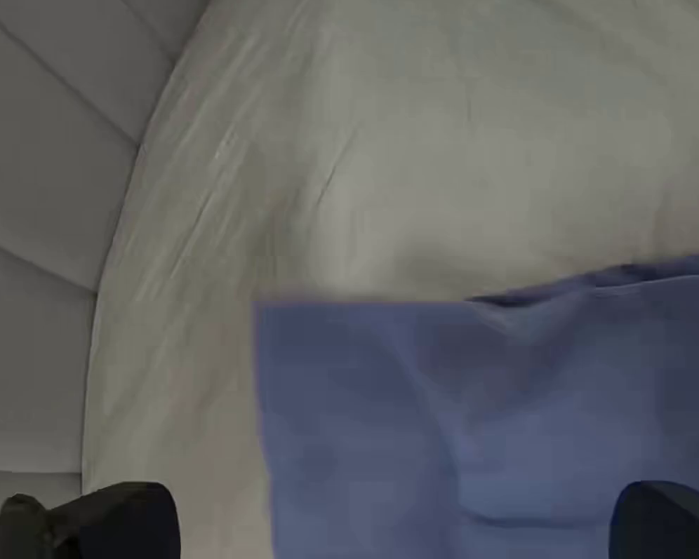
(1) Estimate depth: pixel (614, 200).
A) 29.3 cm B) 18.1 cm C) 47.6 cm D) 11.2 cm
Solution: B
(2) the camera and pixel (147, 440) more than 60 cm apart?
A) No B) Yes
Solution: A
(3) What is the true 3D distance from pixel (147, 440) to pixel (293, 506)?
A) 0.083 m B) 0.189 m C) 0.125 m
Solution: C
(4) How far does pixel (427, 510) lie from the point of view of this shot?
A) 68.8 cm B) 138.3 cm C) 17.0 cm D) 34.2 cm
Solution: C
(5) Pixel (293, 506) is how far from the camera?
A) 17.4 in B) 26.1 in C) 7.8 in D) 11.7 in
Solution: C
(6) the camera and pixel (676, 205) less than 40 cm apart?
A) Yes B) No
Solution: A
